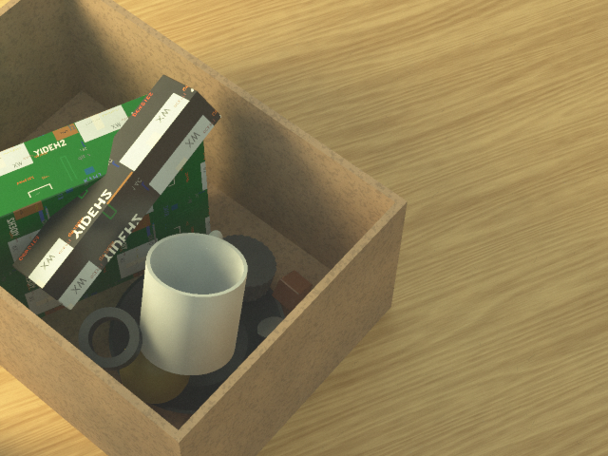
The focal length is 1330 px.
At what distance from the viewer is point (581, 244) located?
1206mm

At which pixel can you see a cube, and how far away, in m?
[292, 290], 1.126 m

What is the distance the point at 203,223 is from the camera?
1.159 metres

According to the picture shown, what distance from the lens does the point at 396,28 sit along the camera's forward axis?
52.64 inches

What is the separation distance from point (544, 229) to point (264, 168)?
0.271 metres

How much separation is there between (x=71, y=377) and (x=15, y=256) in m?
0.124

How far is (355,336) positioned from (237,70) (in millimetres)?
321

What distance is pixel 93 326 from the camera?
40.55 inches

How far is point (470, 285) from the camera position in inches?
46.50

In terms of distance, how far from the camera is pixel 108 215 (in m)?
1.016

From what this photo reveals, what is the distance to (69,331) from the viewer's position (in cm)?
114.7

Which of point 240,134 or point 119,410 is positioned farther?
point 240,134

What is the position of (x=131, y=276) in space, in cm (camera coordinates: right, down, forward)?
(-15.2, 4.3, 117.1)

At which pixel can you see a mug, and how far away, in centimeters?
[187,318], 100.1 centimeters

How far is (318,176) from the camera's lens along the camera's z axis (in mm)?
1078

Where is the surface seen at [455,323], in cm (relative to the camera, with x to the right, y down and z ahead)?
(13.2, 8.3, 116.1)

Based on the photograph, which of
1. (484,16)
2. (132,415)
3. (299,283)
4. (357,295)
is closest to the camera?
(132,415)

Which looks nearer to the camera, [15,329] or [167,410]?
[15,329]

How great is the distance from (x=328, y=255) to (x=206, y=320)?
193mm
